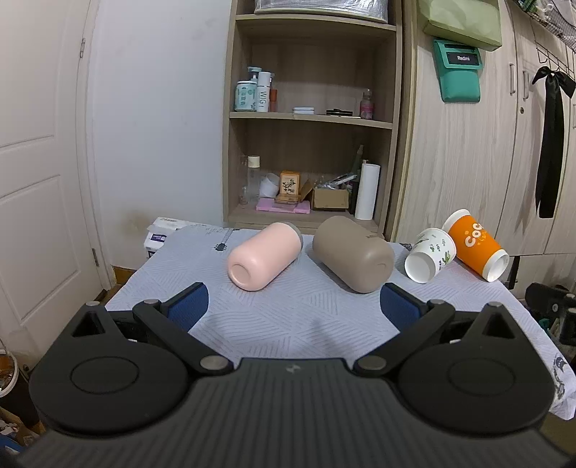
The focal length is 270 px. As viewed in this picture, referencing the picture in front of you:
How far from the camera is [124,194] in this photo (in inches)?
46.03

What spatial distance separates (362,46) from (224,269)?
87.8 centimetres

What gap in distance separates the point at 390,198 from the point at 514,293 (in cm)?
72.4

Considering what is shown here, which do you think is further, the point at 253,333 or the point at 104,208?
the point at 104,208

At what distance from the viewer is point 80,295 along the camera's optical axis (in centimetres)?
105.6

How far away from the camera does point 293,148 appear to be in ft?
3.265

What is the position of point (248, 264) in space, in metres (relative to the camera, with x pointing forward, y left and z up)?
(0.308, 0.049, -0.050)

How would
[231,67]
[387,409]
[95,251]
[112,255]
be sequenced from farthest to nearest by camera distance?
[112,255] → [95,251] → [231,67] → [387,409]

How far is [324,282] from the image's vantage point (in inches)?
14.20

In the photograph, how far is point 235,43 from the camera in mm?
644

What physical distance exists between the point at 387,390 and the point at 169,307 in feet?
0.291

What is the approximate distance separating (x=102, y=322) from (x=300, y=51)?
3.380 feet

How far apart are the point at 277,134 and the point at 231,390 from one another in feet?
3.269

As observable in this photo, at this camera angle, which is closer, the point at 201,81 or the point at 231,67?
the point at 231,67

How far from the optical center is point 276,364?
0.060 metres

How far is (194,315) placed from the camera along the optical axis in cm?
12.0

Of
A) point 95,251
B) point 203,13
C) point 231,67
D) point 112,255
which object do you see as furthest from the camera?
point 112,255

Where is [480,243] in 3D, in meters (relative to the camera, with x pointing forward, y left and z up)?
(0.376, -0.323, -0.038)

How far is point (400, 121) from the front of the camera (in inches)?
26.65

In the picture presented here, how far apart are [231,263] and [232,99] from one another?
556mm

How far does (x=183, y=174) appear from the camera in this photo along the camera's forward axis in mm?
1126

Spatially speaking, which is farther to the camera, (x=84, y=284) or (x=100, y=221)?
(x=100, y=221)

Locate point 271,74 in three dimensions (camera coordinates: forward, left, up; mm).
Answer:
(719, 58, 440)
